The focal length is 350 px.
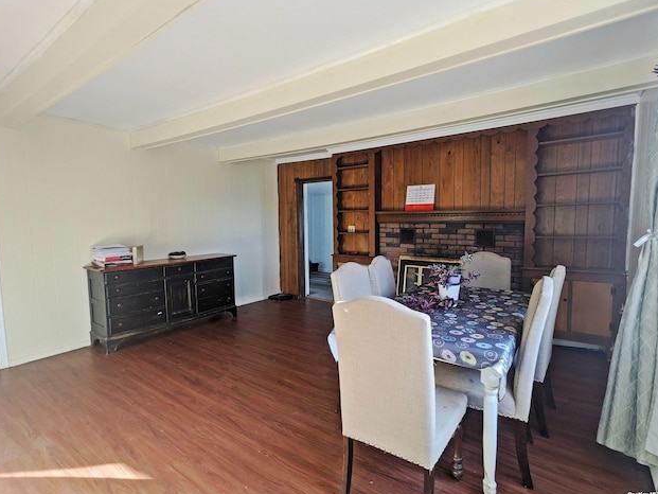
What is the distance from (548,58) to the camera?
2.37m

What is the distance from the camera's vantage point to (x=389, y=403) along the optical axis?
1537 mm

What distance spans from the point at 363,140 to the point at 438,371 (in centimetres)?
279

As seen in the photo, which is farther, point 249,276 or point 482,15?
point 249,276

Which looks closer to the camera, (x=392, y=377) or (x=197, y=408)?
(x=392, y=377)

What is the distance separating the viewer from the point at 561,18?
1604 mm

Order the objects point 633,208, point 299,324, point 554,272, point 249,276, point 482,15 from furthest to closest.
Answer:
point 249,276
point 299,324
point 633,208
point 554,272
point 482,15

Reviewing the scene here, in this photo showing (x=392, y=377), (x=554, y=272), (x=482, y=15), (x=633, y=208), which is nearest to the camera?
(x=392, y=377)

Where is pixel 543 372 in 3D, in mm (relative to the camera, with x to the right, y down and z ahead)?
(1297, 761, 2114)

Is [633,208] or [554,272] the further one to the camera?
[633,208]

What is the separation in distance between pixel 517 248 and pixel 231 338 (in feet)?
11.1

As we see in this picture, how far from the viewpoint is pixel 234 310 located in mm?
4877

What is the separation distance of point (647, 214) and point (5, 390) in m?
4.76

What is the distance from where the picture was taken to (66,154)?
3.62 meters

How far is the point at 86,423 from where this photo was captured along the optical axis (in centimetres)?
237

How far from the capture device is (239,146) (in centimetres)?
491

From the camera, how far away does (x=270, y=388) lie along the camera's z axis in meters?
2.83

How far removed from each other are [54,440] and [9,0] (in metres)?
2.50

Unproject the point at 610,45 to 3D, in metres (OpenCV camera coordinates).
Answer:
(1.80, -1.29, 2.21)

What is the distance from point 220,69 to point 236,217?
3241mm

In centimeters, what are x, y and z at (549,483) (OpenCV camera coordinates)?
(114, 123, 181)

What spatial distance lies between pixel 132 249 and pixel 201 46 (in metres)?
2.63

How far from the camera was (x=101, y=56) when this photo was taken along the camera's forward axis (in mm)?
1882
